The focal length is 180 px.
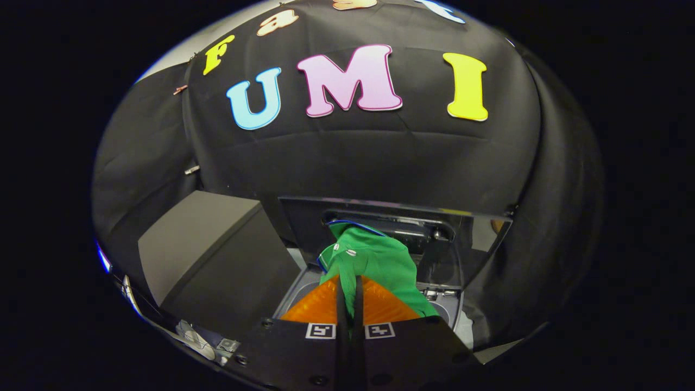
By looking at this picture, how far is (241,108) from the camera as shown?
24.16 inches

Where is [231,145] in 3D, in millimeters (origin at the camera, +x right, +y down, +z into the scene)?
(-677, -349, 759)

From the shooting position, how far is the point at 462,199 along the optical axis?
2.209 feet

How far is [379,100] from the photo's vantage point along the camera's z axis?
523mm

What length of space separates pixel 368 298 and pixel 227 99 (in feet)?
3.50

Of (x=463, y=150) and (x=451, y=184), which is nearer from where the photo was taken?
(x=463, y=150)

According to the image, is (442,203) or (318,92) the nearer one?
(318,92)

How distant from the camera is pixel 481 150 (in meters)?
0.52

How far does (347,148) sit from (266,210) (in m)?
0.71

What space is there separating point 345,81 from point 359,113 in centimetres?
16.1

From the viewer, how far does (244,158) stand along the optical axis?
80.5cm

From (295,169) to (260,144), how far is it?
0.24 metres

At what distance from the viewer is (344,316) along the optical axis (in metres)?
0.08

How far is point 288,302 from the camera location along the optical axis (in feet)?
1.19

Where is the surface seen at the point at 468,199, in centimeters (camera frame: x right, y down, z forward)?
(52.5, -0.3, 66.3)

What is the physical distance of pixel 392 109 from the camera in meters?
0.54

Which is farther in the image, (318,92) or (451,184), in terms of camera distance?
(451,184)

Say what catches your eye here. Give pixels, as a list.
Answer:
- dark box (201, 239)
- lid (477, 233)
- green garment (380, 260)
- washing machine (453, 311)
